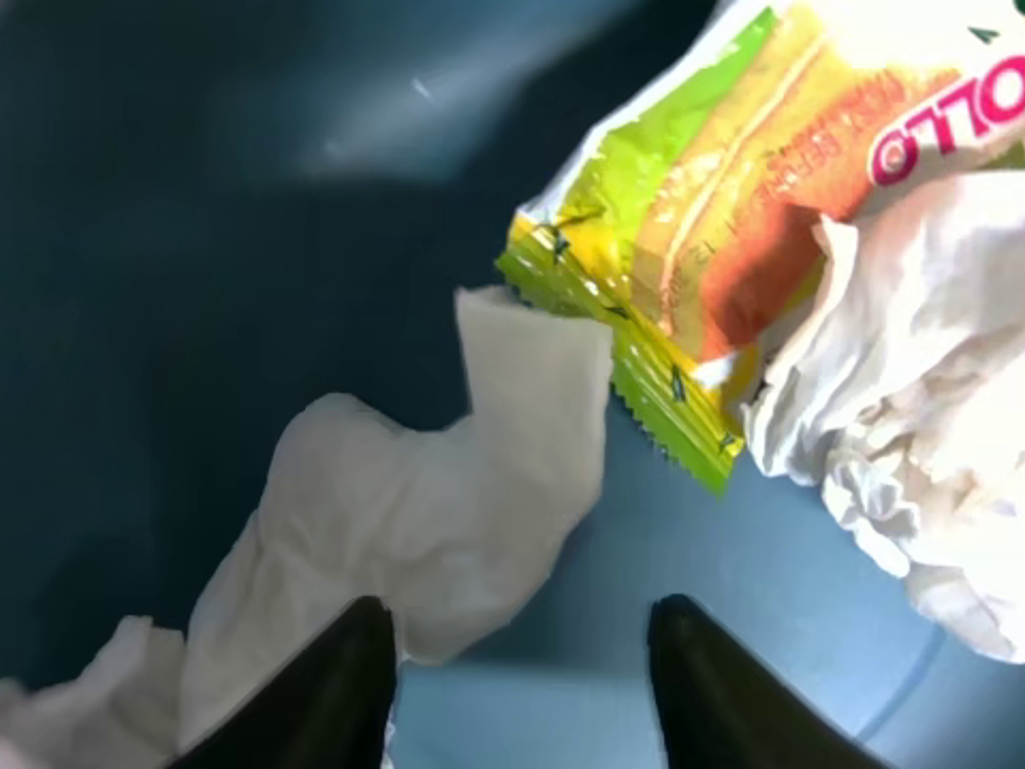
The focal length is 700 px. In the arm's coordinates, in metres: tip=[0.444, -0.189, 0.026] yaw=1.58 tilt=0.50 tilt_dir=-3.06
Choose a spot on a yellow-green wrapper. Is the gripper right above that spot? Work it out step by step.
Yellow-green wrapper: at (724, 255)
Where the gripper would land: (509, 628)
Error right in the picture ≈ 0.029 m
Error up in the picture ≈ 0.053 m
Picture right, in the arm's axes = (cos(yaw), sin(yaw)) = (cos(1.58), sin(1.58)) = (-0.009, 1.000)
Picture up, in the arm's axes = (-sin(yaw), cos(yaw)) = (-1.000, -0.009)
Move = error right × picture right + error up × picture up = 0.029 × (-0.009, 1.000) + 0.053 × (-1.000, -0.009) = (-0.053, 0.029) m
Goal = tip + move = (0.444, -0.189) + (-0.053, 0.029) = (0.391, -0.160) m
Length of the move = √((-0.053)² + 0.029²) = 0.060 m
Lined up (within 0.02 m)? 0.060 ≥ 0.02, so no
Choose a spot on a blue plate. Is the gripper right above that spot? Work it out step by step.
Blue plate: at (148, 255)
Where the gripper would land: (509, 628)
Error right in the picture ≈ -0.056 m
Error up in the picture ≈ 0.054 m
Picture right, in the arm's axes = (cos(yaw), sin(yaw)) = (cos(1.58), sin(1.58)) = (-0.009, 1.000)
Picture up, in the arm's axes = (-sin(yaw), cos(yaw)) = (-1.000, -0.009)
Move = error right × picture right + error up × picture up = -0.056 × (-0.009, 1.000) + 0.054 × (-1.000, -0.009) = (-0.053, -0.056) m
Goal = tip + move = (0.444, -0.189) + (-0.053, -0.056) = (0.391, -0.245) m
Length of the move = √((-0.053)² + (-0.056)²) = 0.077 m
Lined up (within 0.02 m)? 0.077 ≥ 0.02, so no
